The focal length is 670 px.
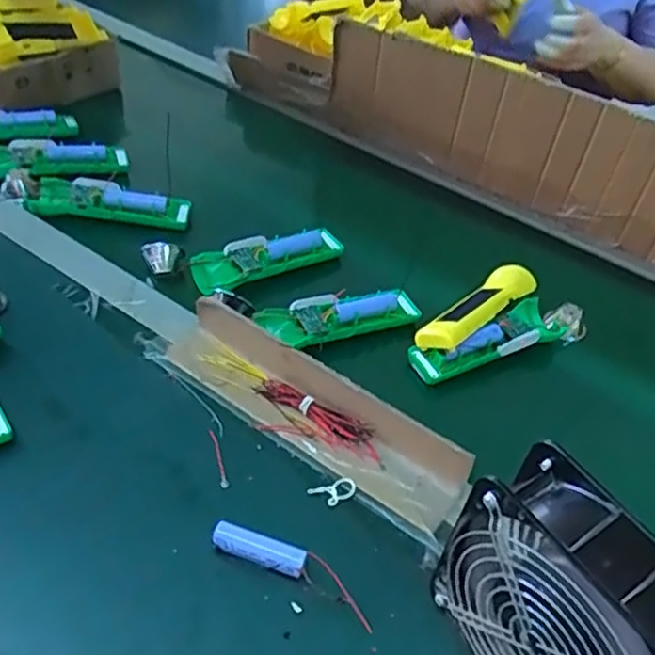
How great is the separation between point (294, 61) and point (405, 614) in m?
0.827

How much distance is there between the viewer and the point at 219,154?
111.0 centimetres

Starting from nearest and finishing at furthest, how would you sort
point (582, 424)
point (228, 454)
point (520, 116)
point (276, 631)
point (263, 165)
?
point (276, 631) → point (228, 454) → point (582, 424) → point (520, 116) → point (263, 165)

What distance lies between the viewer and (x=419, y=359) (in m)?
0.631

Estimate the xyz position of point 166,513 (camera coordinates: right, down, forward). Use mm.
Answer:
(-117, 134, 491)

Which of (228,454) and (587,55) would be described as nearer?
(228,454)

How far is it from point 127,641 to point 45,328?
32.2cm

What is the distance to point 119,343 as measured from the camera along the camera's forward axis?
2.029ft

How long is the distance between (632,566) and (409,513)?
7.98 inches

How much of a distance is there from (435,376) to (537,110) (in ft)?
1.263

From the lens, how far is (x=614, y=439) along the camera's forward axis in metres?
0.723

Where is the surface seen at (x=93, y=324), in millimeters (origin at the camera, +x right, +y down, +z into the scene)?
(-221, -3, 639)

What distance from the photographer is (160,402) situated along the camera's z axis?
1.877ft

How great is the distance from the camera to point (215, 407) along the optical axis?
0.571 meters

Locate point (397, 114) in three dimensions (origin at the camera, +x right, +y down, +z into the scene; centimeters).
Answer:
(9.6, -29.1, 91.3)

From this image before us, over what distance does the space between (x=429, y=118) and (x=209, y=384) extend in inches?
19.76

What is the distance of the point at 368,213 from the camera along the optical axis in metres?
1.065

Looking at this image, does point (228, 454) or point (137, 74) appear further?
point (137, 74)

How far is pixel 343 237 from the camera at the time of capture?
3.599ft

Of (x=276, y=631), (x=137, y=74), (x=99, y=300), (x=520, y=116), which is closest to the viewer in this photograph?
(x=276, y=631)

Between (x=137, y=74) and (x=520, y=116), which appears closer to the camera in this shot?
(x=520, y=116)

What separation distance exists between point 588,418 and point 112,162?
0.630 metres

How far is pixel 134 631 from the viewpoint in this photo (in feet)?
1.414
